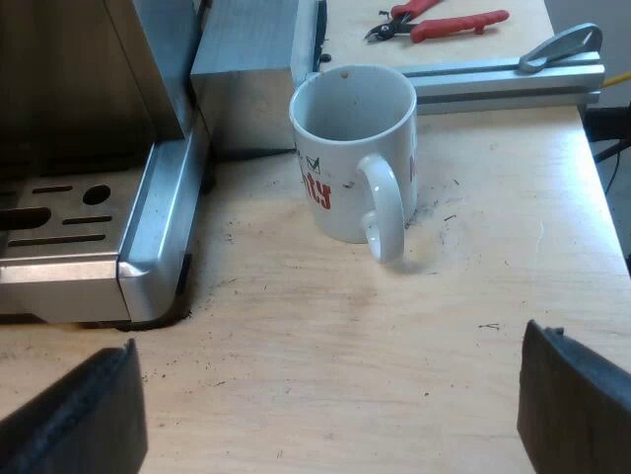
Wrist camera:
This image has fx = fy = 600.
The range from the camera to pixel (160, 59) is 42.2 cm.
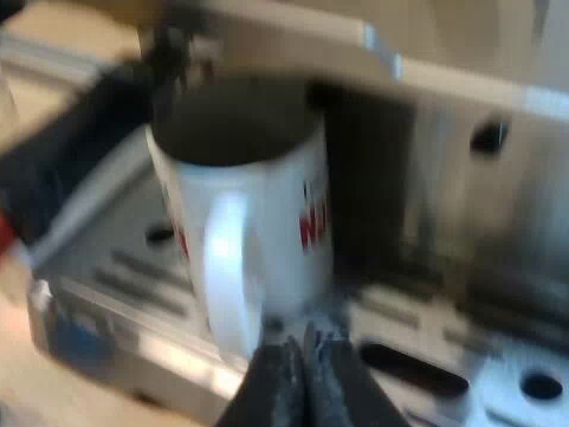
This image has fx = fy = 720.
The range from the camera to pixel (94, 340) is 39.8 cm.
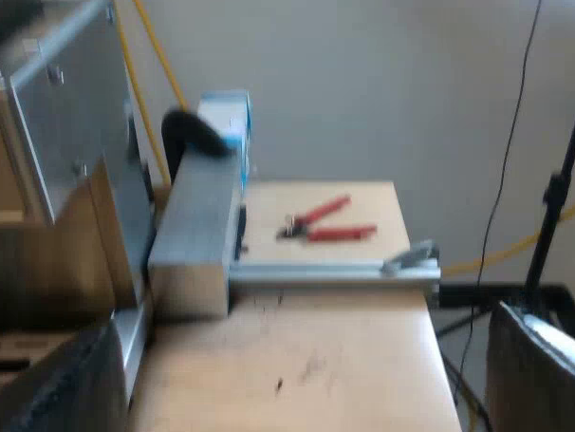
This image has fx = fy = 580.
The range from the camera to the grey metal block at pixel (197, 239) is 63.9 cm.
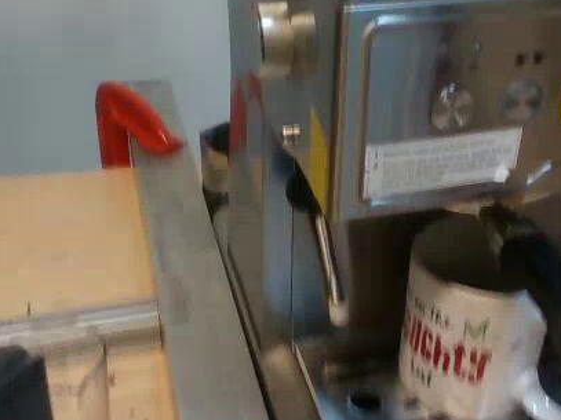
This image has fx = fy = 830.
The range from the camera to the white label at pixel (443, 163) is 34.5 cm.
